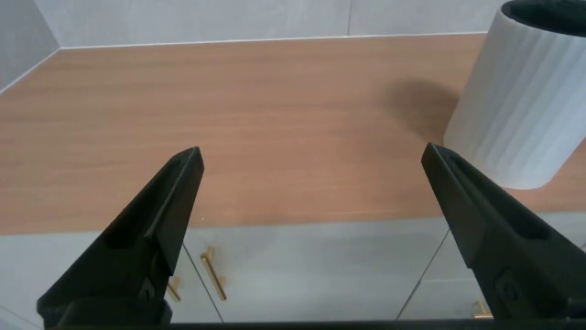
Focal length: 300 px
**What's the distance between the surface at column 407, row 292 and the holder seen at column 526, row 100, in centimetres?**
43 centimetres.

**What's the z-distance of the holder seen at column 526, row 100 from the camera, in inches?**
12 inches.

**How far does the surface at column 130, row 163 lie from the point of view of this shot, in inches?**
17 inches.

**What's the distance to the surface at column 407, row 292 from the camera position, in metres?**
0.58 metres.

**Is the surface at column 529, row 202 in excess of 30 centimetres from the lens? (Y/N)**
Y.

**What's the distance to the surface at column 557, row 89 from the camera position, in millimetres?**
284 millimetres.

